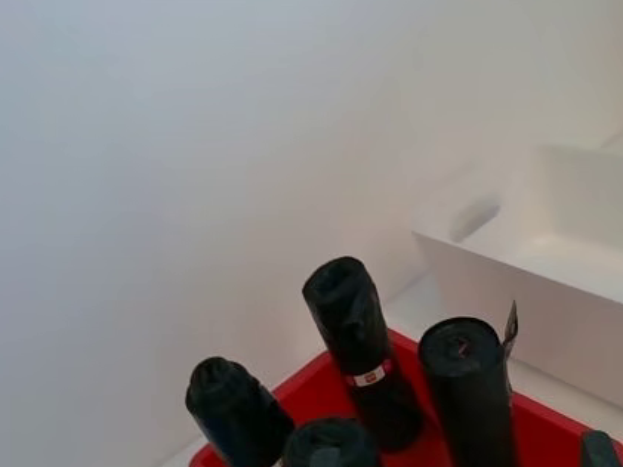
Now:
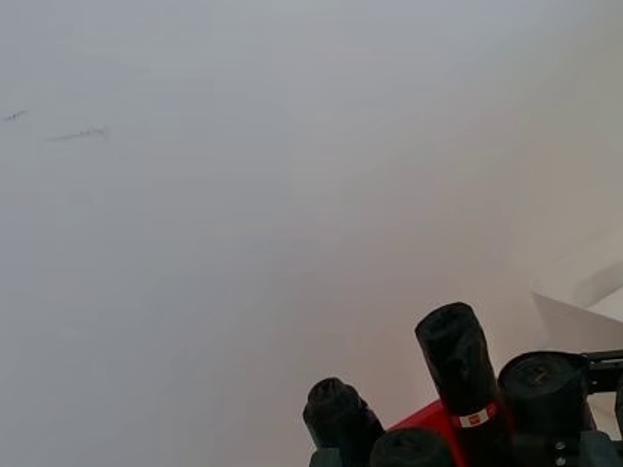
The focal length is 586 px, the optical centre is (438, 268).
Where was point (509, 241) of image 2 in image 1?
[382, 174]
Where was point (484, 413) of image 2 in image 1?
[380, 369]
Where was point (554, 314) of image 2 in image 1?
[437, 254]
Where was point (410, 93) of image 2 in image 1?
[269, 8]
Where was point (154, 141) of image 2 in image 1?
out of view
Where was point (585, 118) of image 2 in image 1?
[456, 39]
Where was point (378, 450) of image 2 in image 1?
[292, 449]
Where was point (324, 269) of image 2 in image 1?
[180, 219]
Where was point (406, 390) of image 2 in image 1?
[281, 339]
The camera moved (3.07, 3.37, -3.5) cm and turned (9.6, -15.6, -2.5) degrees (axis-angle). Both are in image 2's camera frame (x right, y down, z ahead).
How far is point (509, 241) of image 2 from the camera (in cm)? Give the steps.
Same point in image 1: (382, 174)
Lens distortion: small
With the camera's turn undone = (382, 174) rotated by (-9.6, 15.6, 2.5) degrees = (545, 274)
Parallax in x = 545 - 509 = 36 px
Pixels from centre = 545 - 438 = 107 px
Depth = (focal length * move right - pixels from centre * move ahead) / parallax = (586 * 3.07 - 107 * (-3.5)) / 36 = (1799.02 - (-374.5)) / 36 = 2173.52 / 36 = 60.4 cm
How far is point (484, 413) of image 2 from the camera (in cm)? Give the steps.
Same point in image 1: (380, 369)
Lens distortion: small
With the camera's turn undone = (380, 369) rotated by (-9.6, 15.6, 2.5) degrees = (535, 477)
Parallax in y = 477 - 413 = 64 px
Pixels from centre = 477 - 268 = 209 px
Depth = (focal length * move down - pixels from centre * move ahead) / parallax = (586 * 3.37 - 209 * (-3.5)) / 64 = (1974.82 - (-731.5)) / 64 = 2706.32 / 64 = 42.3 cm
